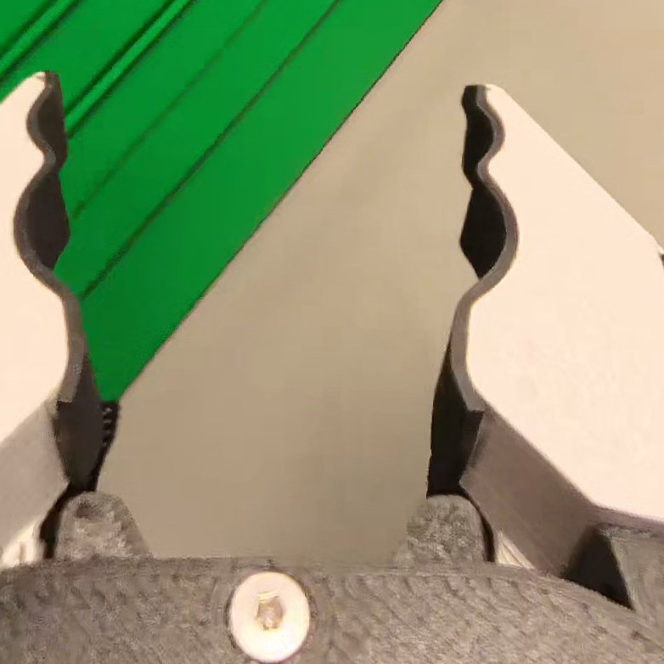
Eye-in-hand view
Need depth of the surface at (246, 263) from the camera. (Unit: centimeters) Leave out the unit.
27.8
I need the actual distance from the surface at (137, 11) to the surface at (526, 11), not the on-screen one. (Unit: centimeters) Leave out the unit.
16.5
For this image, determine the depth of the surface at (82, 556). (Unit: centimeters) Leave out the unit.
6.2
